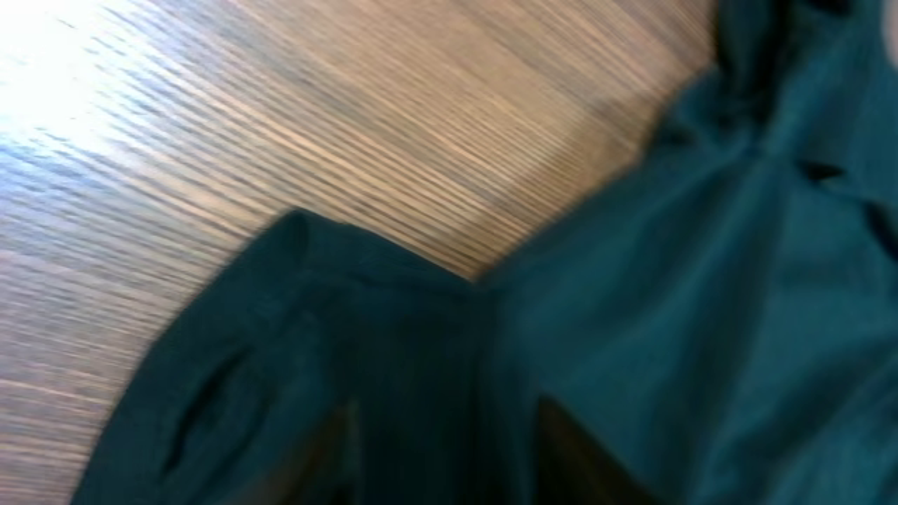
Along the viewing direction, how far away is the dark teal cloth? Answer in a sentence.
The depth is 222 mm.
